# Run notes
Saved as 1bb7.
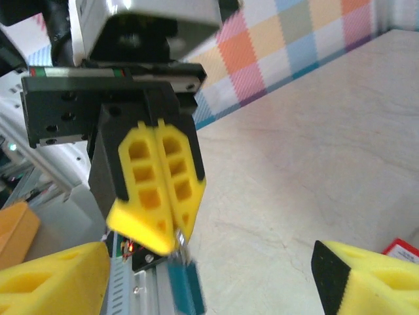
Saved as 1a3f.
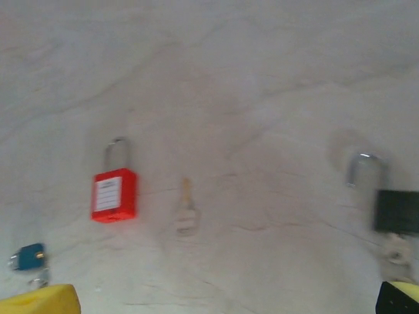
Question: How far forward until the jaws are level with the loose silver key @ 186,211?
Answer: 16.1cm ahead.

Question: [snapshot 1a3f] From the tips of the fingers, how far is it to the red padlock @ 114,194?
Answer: Around 21.2cm, I'd say.

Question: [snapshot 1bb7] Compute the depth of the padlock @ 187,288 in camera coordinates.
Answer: Depth: 12.0cm.

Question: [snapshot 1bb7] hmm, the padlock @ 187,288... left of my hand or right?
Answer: The answer is left.

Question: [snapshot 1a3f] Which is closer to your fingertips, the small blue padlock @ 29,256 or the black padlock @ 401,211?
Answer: the black padlock

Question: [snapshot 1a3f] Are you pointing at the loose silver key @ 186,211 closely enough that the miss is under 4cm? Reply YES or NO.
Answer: NO

